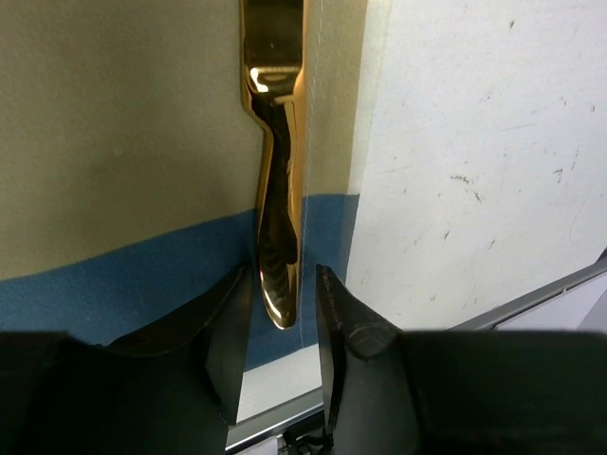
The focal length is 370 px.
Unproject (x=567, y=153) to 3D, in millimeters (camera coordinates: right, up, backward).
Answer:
(154, 44, -209)

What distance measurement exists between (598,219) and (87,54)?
13.95 inches

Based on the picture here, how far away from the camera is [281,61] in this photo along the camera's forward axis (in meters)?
0.102

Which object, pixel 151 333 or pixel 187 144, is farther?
pixel 187 144

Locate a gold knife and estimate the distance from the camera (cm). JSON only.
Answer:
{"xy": [280, 190], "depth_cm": 12.6}

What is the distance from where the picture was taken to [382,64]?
12.2 cm

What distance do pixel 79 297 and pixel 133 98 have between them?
0.067 m

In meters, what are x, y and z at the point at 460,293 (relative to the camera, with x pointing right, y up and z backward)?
(0.113, -0.043, -0.255)

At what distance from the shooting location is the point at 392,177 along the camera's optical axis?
15.6 centimetres

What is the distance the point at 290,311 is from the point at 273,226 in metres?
0.046

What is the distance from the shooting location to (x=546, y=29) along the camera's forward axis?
14.7cm

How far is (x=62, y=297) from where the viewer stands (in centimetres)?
11.6

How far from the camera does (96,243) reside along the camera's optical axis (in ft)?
0.363

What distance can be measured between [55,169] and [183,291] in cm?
6.1

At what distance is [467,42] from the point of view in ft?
0.433

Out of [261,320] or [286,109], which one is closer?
[286,109]

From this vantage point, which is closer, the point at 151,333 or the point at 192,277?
the point at 151,333

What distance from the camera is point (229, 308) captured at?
112 millimetres
